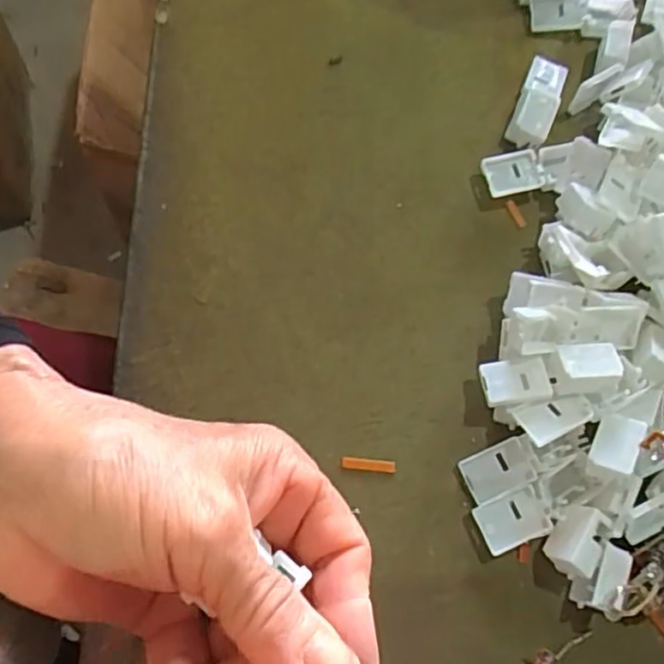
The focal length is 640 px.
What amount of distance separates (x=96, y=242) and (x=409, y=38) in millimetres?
754

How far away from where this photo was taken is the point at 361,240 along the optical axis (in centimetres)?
29.5

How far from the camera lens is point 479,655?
24.8cm

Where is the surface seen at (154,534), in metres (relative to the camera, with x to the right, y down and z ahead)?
(-0.044, 0.051, 0.157)

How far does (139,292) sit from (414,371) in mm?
124

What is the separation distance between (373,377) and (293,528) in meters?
0.091

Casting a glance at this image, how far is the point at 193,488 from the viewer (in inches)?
6.57

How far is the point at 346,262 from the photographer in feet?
0.954

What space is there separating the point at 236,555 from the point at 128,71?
34.37 inches

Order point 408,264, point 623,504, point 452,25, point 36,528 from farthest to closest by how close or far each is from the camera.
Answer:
point 452,25
point 408,264
point 623,504
point 36,528

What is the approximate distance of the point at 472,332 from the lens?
287 millimetres

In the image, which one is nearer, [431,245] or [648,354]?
[648,354]

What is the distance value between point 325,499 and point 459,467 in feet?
0.282

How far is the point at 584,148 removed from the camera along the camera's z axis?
0.995 feet

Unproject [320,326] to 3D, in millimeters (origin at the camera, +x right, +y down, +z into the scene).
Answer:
(-5, -3, 278)

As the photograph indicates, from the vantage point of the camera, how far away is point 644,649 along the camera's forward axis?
25.5cm

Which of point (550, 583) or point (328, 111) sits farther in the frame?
point (328, 111)

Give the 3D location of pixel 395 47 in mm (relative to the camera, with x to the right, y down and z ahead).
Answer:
(33, -148, 333)

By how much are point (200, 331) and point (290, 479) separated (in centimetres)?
9.7

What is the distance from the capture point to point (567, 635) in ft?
0.832

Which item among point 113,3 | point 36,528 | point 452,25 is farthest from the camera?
point 113,3

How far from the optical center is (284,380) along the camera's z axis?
0.267 meters

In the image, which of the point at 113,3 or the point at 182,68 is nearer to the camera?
the point at 182,68
